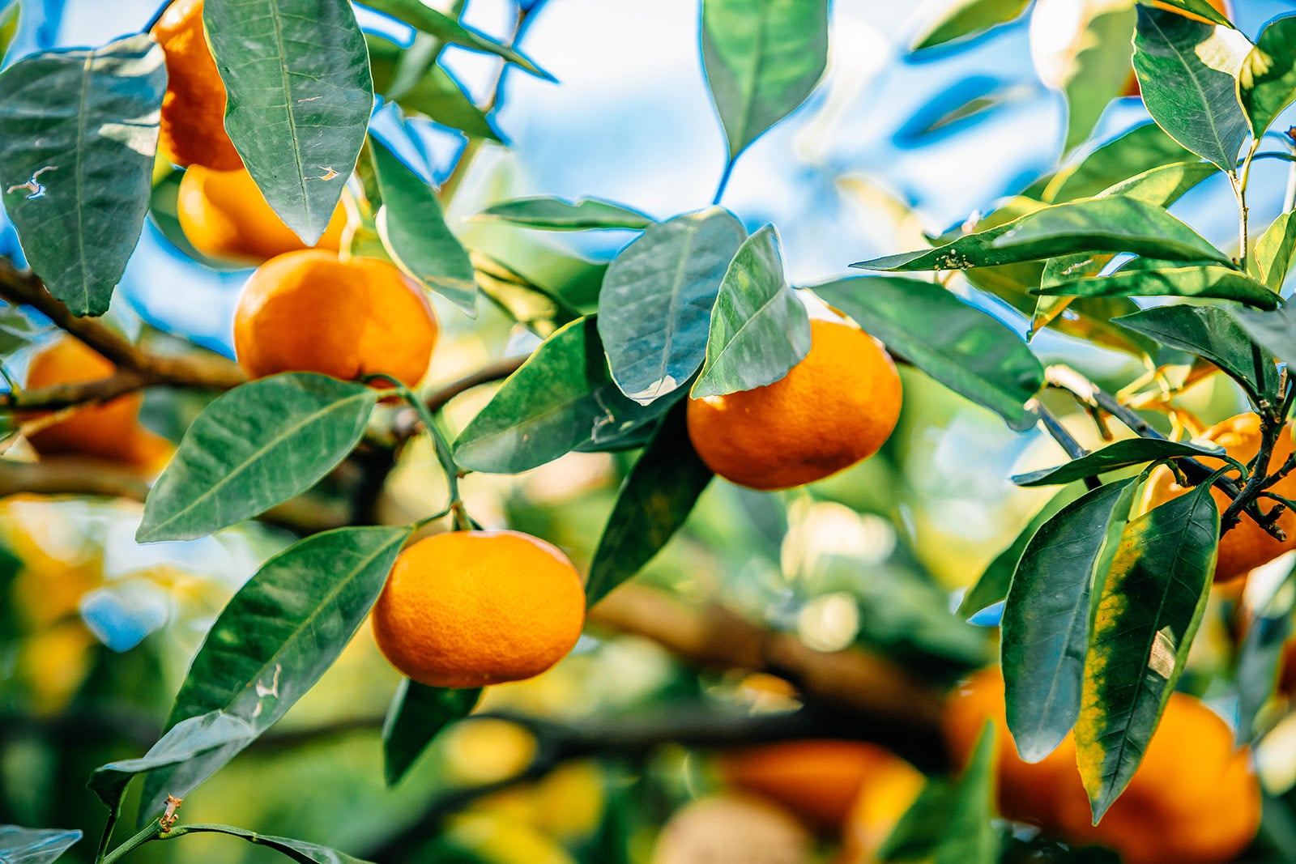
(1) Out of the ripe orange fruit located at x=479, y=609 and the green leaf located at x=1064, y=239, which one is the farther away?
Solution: The ripe orange fruit.
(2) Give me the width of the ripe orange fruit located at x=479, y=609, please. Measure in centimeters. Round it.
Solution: 6 centimeters.
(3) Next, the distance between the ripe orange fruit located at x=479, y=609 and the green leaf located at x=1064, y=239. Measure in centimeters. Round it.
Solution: 19 centimeters.
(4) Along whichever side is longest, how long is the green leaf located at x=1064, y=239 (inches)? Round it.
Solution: 3 inches.
